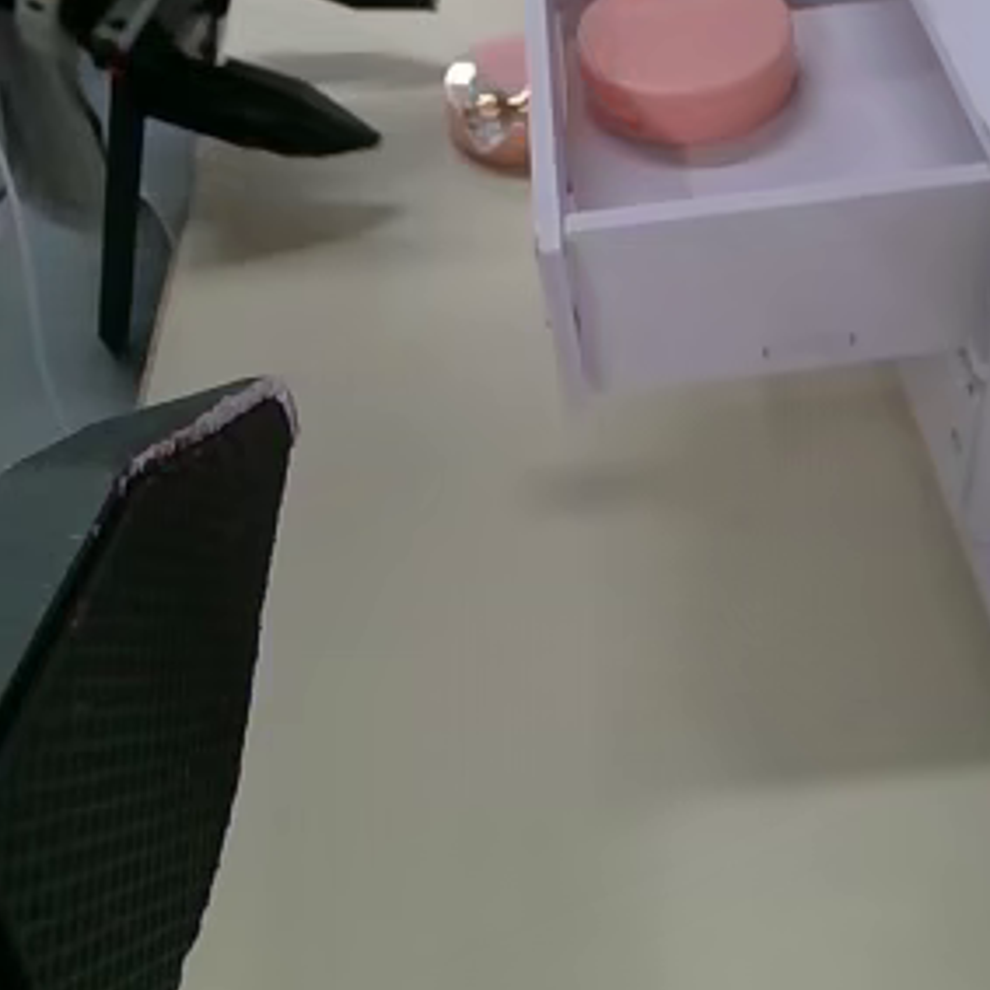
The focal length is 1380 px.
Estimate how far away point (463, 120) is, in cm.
46.3
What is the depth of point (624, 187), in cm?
32.4
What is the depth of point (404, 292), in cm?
41.5
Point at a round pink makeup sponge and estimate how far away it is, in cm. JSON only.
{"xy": [687, 61], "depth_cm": 33.0}
